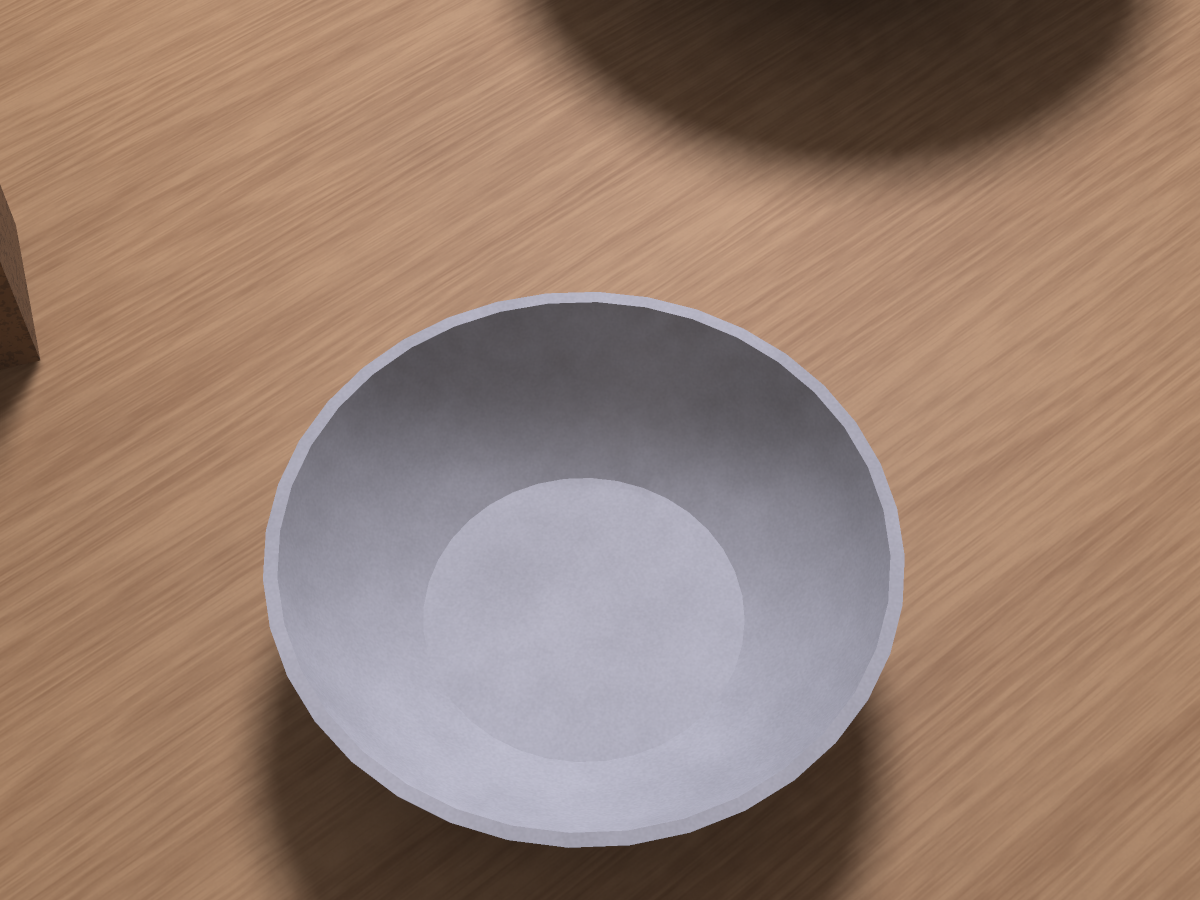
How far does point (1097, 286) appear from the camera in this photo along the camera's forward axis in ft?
1.560

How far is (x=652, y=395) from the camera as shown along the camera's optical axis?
434 mm

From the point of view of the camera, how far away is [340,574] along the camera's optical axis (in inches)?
16.00

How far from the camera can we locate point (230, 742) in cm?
40.3

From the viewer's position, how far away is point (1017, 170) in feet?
1.631

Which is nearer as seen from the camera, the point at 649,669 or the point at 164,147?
the point at 649,669

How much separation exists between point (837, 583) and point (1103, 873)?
8.2 cm

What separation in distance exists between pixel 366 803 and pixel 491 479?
0.269 ft

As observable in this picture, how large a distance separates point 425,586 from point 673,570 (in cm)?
5.7

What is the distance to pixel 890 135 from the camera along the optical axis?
0.504m

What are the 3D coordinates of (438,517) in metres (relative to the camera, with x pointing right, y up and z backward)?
(-0.037, -0.016, -0.427)

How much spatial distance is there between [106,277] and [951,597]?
0.226 metres

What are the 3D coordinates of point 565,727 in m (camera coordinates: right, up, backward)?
(-0.007, -0.060, -0.402)

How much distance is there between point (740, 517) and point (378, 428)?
8.5 cm

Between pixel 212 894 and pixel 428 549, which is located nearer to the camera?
pixel 212 894

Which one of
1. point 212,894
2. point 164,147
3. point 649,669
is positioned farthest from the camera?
point 164,147

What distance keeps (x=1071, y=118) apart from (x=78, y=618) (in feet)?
0.959

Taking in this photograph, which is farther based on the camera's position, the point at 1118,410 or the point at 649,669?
the point at 1118,410

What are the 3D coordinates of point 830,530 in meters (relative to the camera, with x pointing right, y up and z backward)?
(0.051, -0.018, -0.411)

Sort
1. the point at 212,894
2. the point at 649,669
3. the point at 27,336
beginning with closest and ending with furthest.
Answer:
the point at 212,894
the point at 649,669
the point at 27,336

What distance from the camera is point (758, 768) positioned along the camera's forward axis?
0.376 m

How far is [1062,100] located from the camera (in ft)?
1.678

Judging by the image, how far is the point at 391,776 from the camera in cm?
36.2
